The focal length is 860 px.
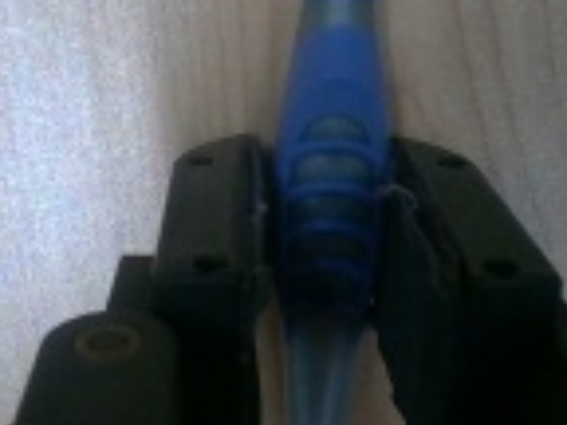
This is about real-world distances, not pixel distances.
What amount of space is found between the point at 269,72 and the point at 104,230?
30 millimetres

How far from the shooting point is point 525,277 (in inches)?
2.88

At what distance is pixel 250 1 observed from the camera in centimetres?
10.1

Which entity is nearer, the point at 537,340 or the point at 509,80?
the point at 537,340

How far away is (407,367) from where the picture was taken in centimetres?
8.4

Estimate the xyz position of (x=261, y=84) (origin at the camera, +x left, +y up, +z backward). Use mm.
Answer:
(3, 16, -105)

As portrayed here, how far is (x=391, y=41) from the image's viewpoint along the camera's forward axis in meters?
0.104

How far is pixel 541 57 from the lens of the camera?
0.345 feet

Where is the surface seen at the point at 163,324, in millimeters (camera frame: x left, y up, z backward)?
(10, -10, -74)

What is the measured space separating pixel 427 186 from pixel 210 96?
3.3cm

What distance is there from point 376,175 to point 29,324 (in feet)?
0.179

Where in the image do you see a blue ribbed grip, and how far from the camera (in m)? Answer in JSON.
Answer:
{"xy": [336, 13], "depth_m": 0.094}

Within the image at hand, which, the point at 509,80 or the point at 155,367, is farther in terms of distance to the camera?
the point at 509,80

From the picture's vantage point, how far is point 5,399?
0.118 meters

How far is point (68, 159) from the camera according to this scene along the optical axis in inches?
4.20

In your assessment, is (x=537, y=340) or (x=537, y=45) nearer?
(x=537, y=340)

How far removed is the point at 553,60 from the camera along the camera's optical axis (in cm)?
10.5

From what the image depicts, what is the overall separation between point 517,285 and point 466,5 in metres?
0.043
